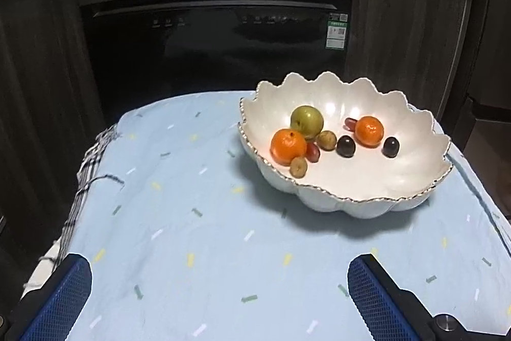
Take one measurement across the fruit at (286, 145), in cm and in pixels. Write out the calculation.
Real span ≈ 3.9 cm
Edge pixels: (278, 131), (295, 158)
Span in pixels = √((295 - 278)² + (158 - 131)²) = 32 px
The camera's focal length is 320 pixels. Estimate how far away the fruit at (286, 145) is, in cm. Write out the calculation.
Distance = focal length × real span / span in pixels = 320 × 3.9 / 32 = 39.0 cm
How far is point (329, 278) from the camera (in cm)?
27.6
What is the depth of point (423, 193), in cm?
26.3
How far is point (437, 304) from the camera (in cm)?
23.3
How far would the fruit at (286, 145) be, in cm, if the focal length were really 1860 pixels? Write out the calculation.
Distance = focal length × real span / span in pixels = 1860 × 3.9 / 32 = 226.7 cm
